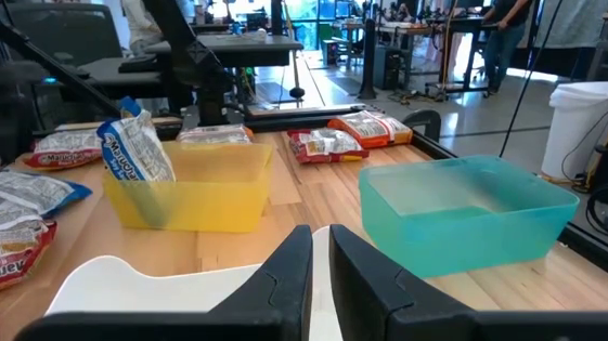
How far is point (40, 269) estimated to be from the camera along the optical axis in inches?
13.59

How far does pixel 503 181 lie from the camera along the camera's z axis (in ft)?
1.397

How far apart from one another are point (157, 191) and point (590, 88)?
288.9cm

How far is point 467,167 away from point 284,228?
0.781 feet

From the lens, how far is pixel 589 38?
12.359 ft

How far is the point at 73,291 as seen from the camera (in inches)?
8.35

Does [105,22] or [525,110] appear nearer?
[105,22]

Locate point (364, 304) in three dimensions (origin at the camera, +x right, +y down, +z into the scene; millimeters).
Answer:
(13, 29, 76)

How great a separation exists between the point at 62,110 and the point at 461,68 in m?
4.565

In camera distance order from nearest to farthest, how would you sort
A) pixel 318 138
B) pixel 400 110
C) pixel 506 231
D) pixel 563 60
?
1. pixel 506 231
2. pixel 318 138
3. pixel 400 110
4. pixel 563 60

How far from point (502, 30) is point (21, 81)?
465.8 cm

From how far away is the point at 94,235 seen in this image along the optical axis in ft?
1.309

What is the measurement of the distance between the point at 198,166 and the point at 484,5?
441.8cm

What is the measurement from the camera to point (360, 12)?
4.268 meters

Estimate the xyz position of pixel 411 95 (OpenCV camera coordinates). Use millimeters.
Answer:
(1359, -949, 4545)

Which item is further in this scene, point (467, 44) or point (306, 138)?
point (467, 44)

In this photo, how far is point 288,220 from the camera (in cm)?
43.1

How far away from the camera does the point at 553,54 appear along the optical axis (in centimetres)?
448.8

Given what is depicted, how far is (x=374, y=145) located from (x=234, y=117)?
31.3 cm

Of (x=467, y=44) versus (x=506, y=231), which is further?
(x=467, y=44)

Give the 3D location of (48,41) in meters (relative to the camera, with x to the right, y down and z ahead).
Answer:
(-1.039, -0.524, 1.389)

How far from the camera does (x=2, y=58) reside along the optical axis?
58.9 cm

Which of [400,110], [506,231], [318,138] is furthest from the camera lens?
[400,110]
